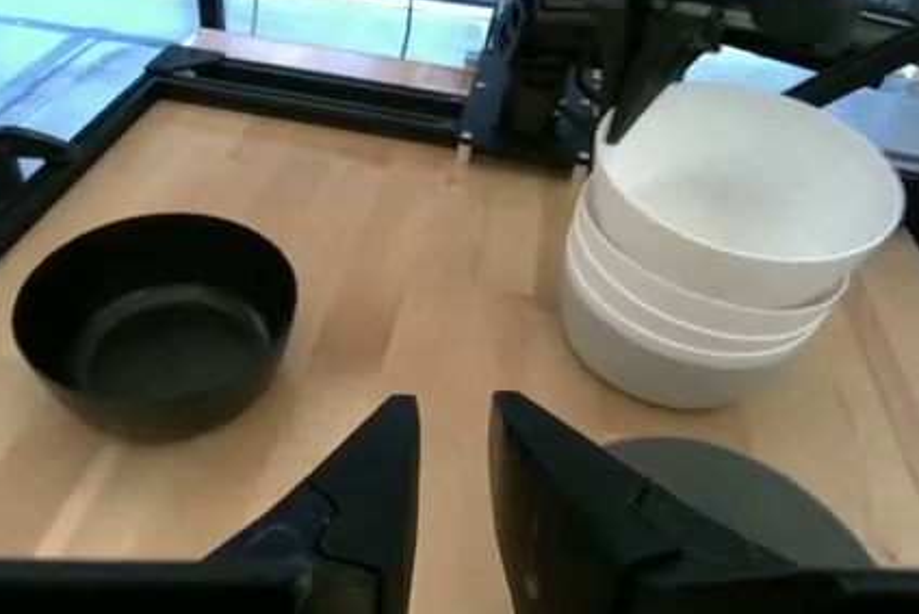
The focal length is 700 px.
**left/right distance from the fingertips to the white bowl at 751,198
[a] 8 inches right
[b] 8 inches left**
[a] 8 inches right

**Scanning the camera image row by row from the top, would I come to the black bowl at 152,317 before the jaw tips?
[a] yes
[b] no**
[a] yes

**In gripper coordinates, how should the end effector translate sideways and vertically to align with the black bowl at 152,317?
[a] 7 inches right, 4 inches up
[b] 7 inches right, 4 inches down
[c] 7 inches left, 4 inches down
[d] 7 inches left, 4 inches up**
[c] 7 inches left, 4 inches down

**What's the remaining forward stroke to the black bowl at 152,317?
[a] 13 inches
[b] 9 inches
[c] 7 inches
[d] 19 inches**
[a] 13 inches

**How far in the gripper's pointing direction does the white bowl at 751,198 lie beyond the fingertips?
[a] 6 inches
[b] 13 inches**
[b] 13 inches

